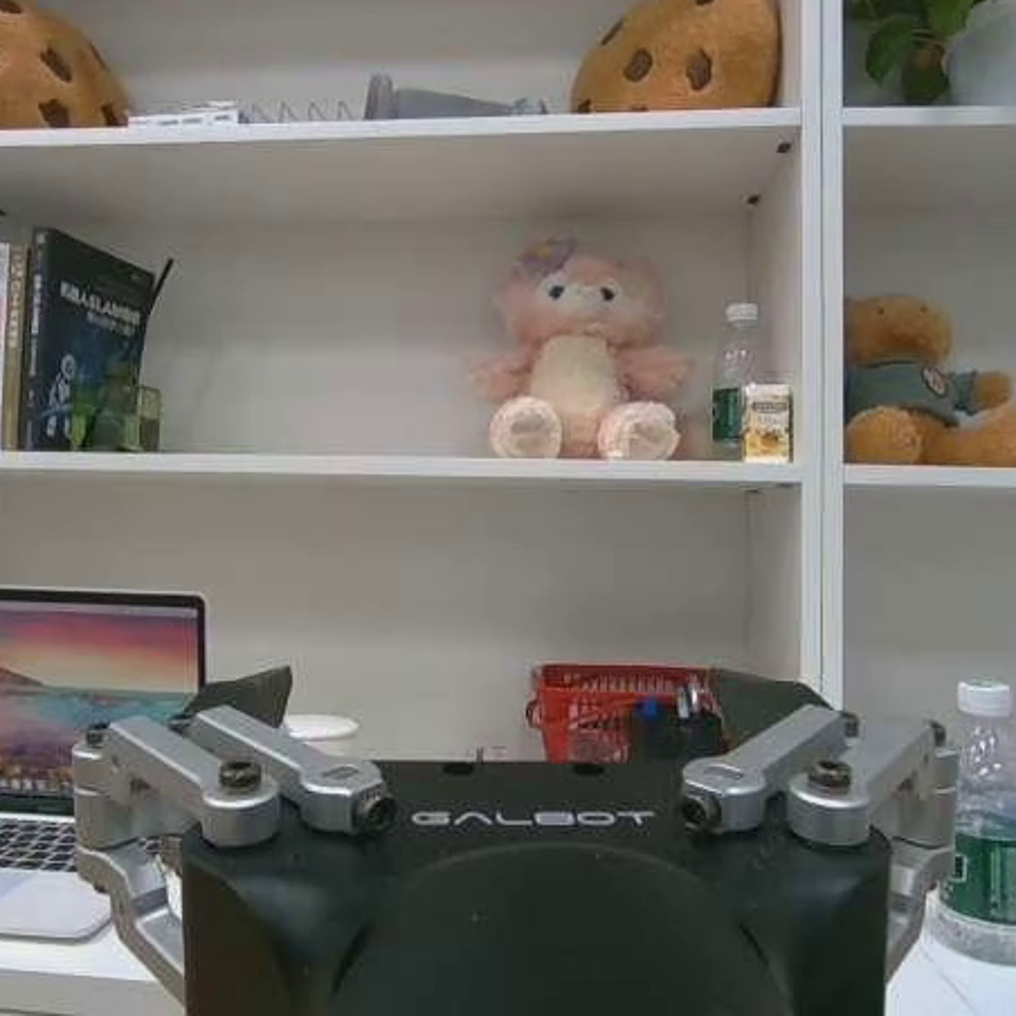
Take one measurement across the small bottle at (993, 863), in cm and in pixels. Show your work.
Physical size ≈ 18.2 cm
Edges: (986, 960), (1008, 686)
Apparent size = √((1008 - 986)² + (960 - 686)²) = 275 px
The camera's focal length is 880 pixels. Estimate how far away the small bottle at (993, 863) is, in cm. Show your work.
Depth = focal length × physical size / apparent size = 880 × 18.2 / 275 = 58.2 cm
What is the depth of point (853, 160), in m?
0.920
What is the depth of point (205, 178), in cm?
100.2
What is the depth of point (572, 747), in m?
0.895
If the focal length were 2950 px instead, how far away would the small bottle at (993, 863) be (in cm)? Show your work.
Depth = focal length × physical size / apparent size = 2950 × 18.2 / 275 = 195.2 cm
